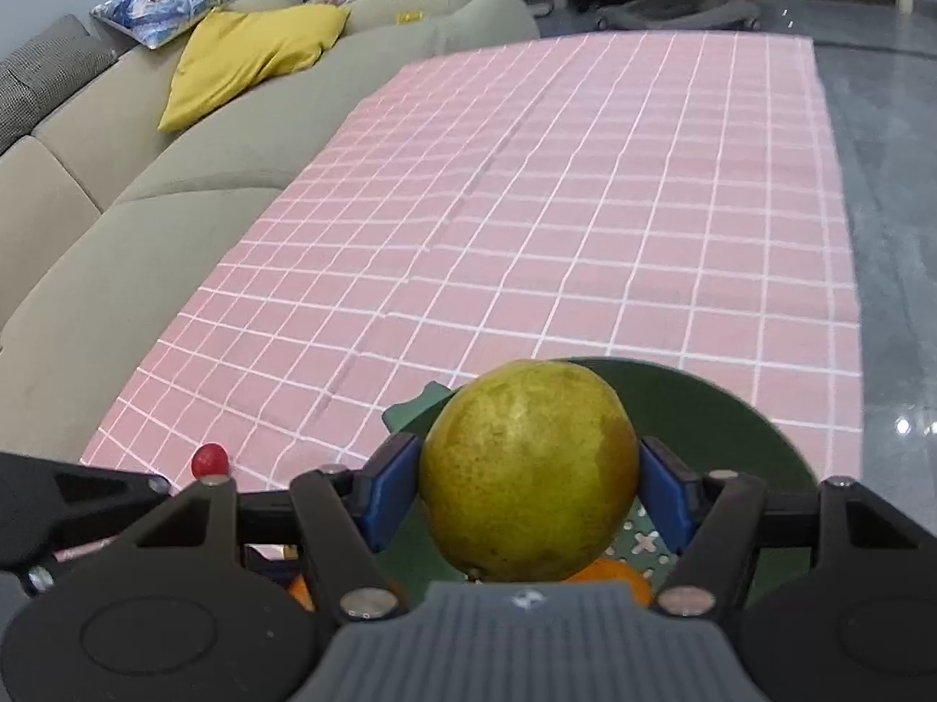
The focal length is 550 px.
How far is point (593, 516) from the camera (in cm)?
11.2
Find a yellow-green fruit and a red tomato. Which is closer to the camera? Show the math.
Yellow-green fruit: pixel (527, 485), depth ≈ 11.0 cm
Red tomato: pixel (210, 459), depth ≈ 32.6 cm
Depths: 11.0 < 32.6
Closer: yellow-green fruit
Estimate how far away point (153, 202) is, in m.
0.784
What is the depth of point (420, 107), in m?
0.724
